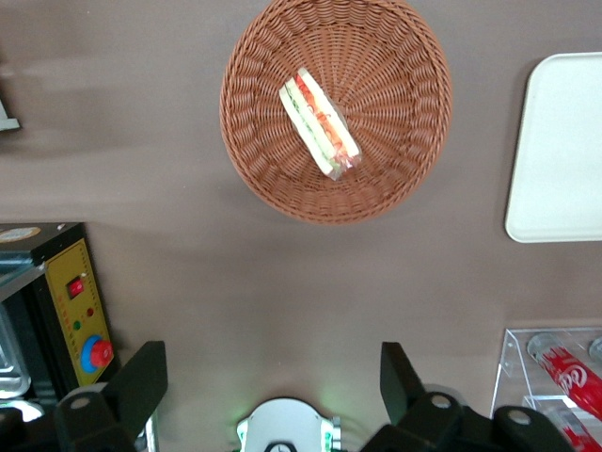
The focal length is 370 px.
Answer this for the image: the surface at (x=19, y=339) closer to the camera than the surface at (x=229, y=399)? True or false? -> True.
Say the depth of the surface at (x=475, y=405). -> Depth: 0.693 meters.
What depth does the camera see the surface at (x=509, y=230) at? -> Estimated at 0.563 meters.
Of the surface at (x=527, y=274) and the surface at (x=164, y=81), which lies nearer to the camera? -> Going with the surface at (x=164, y=81).
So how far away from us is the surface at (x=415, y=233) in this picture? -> Estimated at 0.574 meters.
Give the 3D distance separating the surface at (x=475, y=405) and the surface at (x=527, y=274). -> They're about 0.282 meters apart.
